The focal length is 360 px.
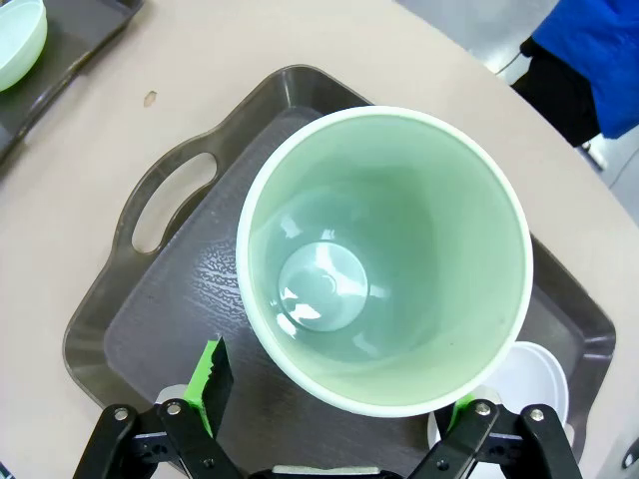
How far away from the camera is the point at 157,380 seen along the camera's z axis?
8.94 inches

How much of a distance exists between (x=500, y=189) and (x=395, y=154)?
0.038m

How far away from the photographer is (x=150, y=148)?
0.256m

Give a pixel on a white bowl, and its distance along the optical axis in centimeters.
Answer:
[534,383], 23.2 centimeters

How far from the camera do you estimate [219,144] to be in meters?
0.243

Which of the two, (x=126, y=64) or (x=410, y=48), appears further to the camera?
(x=410, y=48)

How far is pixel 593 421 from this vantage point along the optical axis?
27.1cm

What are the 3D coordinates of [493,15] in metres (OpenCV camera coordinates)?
(0.892, -1.218, 1.485)

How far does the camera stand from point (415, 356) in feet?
0.447

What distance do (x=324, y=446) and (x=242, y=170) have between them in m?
0.212

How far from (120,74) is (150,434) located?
300 mm

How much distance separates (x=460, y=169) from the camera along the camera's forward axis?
11.3cm

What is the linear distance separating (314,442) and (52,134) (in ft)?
1.098

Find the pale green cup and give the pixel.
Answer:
(384, 259)

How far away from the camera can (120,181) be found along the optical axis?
249 mm

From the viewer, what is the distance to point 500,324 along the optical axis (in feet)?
0.340

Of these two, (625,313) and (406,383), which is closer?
(406,383)

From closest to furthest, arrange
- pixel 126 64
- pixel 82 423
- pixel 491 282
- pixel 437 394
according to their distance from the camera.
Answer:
pixel 437 394, pixel 491 282, pixel 82 423, pixel 126 64

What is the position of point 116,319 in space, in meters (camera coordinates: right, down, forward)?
(-0.150, 0.053, 0.229)
